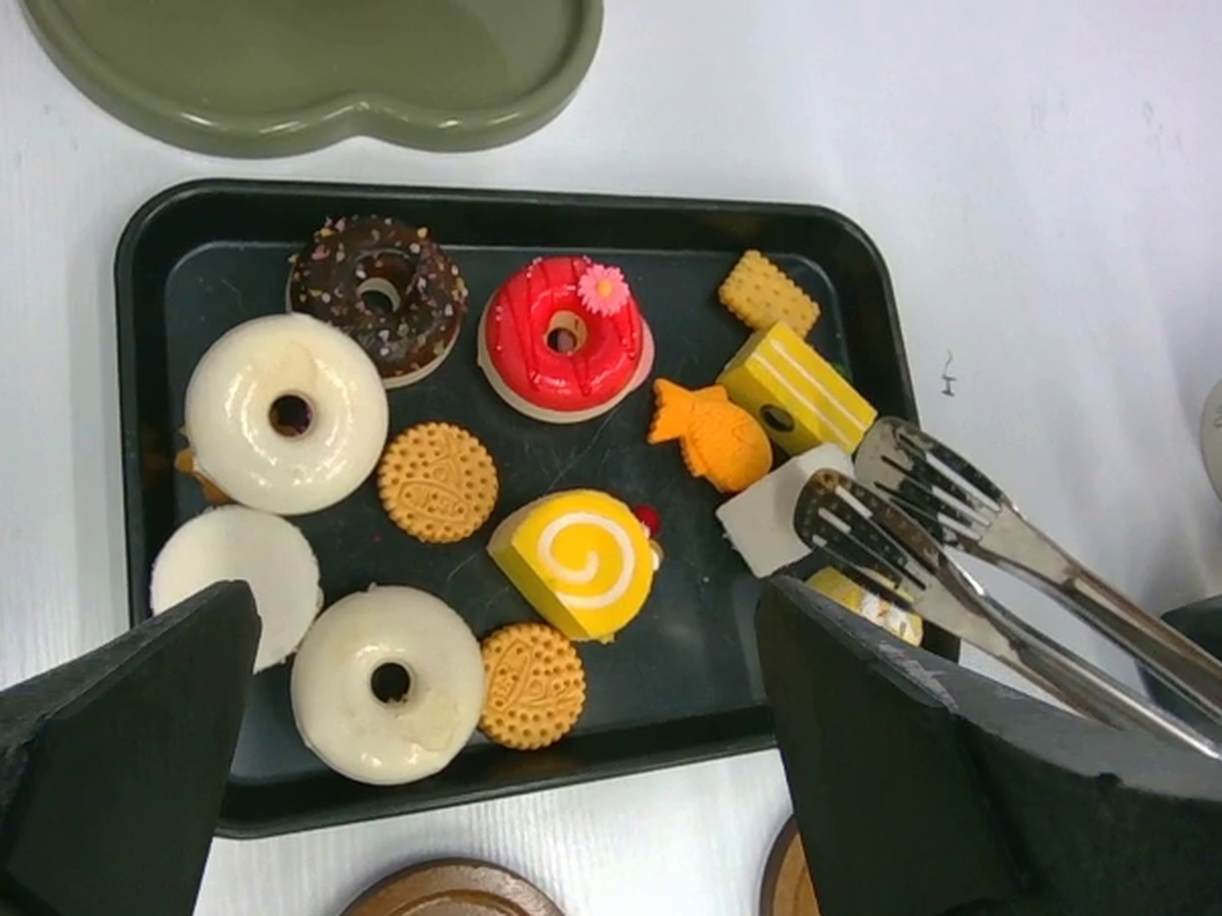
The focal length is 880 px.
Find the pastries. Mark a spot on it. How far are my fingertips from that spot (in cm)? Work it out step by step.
Where the fingertips would meet: at (505, 599), depth ~ 14.9 cm
Pastries: at (440, 481), depth ~ 34.7 cm
Forward = object depth - fingertip depth = 34.7 - 14.9 = 19.8 cm
Right of the fingertips ~ -2.8 cm
Down from the fingertips ~ -2.2 cm
Distance = sqrt(forward**2 + right**2 + down**2) = sqrt(19.8**2 + (-2.8)**2 + (-2.2)**2) = 20.1 cm
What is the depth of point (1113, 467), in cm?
47.2
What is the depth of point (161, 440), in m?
0.321
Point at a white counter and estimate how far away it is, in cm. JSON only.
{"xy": [1060, 183], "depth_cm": 50.0}
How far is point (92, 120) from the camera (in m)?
0.344
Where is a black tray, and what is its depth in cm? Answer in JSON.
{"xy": [495, 205], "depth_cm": 36.4}
